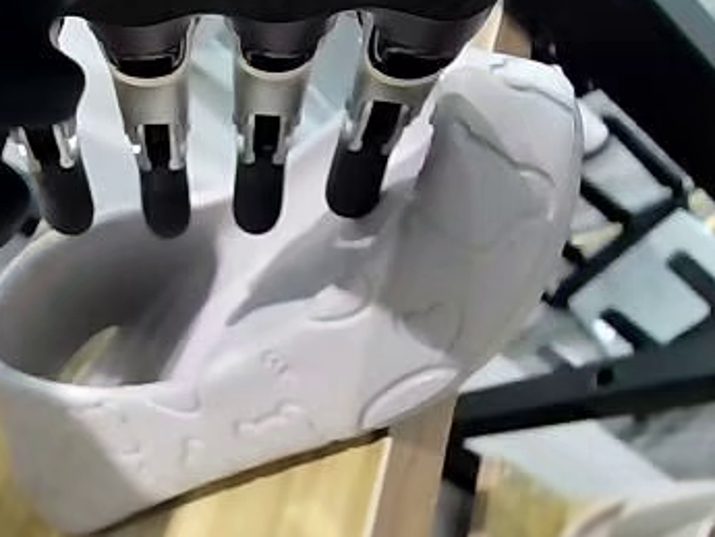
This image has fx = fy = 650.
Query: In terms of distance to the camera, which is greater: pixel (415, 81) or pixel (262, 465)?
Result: Pixel (262, 465)
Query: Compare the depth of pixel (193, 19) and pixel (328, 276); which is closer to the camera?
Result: Pixel (193, 19)
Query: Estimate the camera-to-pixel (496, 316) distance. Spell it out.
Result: Fifteen centimetres
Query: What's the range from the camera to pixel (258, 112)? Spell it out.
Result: Thirteen centimetres
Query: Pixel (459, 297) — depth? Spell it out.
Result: Fifteen centimetres
